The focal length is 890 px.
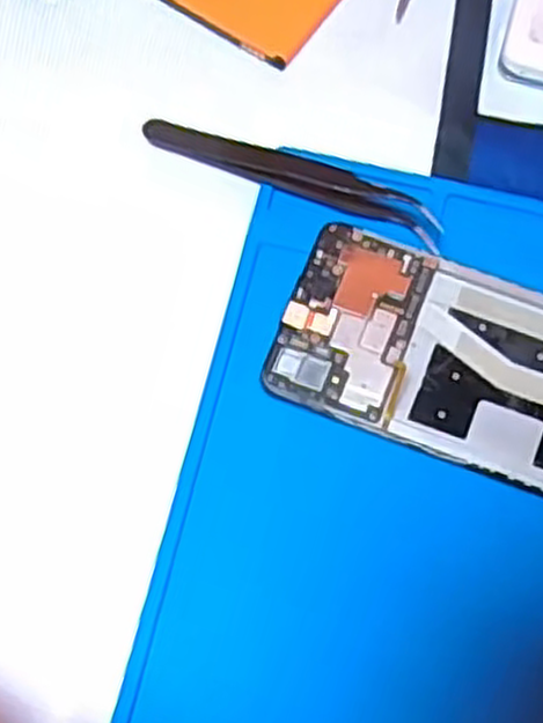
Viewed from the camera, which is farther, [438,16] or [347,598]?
[438,16]

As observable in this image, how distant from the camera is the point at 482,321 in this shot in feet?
1.060

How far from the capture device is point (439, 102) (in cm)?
36.1

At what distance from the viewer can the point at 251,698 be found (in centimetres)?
28.2

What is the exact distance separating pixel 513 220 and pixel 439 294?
4.5 centimetres

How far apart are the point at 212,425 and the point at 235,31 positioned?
0.166m

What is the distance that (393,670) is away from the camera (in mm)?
285

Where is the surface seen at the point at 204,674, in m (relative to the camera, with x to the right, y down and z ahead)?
(-0.022, 0.104, 0.282)

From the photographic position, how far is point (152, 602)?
0.286 meters

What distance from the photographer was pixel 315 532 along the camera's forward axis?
0.300 metres

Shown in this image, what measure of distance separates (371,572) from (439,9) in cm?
23.1

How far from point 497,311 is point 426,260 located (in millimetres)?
32

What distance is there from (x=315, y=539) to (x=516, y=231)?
13.9 cm

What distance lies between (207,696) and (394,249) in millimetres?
172

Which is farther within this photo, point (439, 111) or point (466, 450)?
point (439, 111)

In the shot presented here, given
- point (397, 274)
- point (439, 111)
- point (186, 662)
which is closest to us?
point (186, 662)

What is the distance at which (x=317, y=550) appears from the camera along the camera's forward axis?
299 mm

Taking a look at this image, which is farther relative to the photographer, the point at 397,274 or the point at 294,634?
the point at 397,274

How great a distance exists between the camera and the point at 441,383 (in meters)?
0.313

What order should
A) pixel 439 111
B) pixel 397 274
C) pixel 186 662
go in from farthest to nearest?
pixel 439 111, pixel 397 274, pixel 186 662

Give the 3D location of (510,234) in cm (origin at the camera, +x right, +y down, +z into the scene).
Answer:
(8.9, -4.6, 33.8)

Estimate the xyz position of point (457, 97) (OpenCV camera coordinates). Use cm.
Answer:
(7.3, -10.1, 36.1)

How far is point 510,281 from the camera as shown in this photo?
329 millimetres
